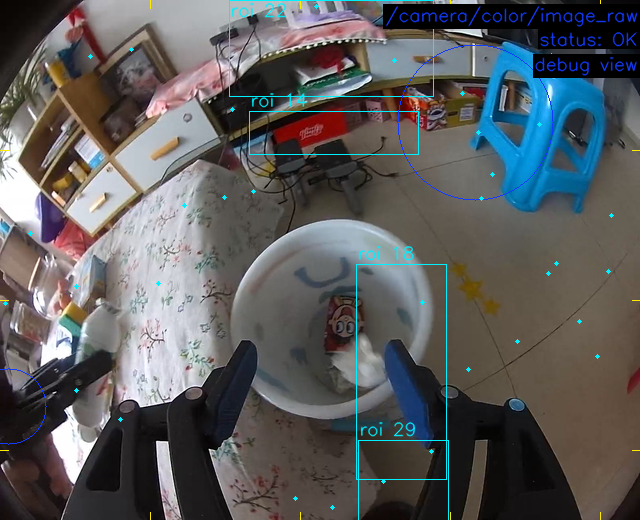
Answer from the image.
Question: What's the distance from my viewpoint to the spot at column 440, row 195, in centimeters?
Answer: roughly 61.5 centimeters

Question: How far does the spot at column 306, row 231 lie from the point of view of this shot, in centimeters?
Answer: roughly 25.6 centimeters

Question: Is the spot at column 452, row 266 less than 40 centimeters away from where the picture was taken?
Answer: no

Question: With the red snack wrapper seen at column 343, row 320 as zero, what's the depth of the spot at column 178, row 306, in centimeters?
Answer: roughly -10.1 centimeters

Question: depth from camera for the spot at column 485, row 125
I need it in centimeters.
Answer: roughly 55.2 centimeters

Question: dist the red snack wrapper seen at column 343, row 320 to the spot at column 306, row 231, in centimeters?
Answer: roughly 14.5 centimeters

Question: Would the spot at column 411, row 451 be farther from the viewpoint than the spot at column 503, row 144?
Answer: no

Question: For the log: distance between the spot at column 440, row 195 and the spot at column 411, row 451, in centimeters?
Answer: roughly 64.4 centimeters

